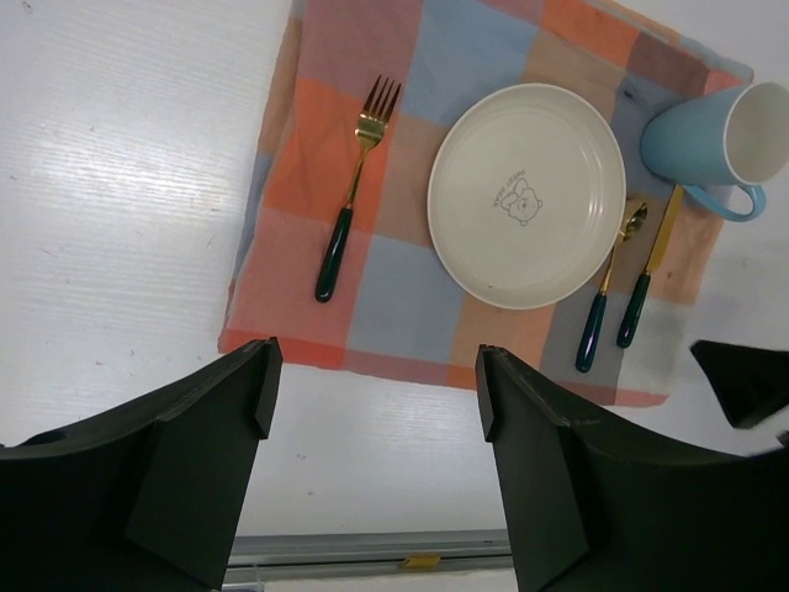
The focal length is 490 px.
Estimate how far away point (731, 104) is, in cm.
37.9
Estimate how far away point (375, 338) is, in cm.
44.2
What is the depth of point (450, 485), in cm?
50.5
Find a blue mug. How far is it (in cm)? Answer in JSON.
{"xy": [721, 142], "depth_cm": 38.3}
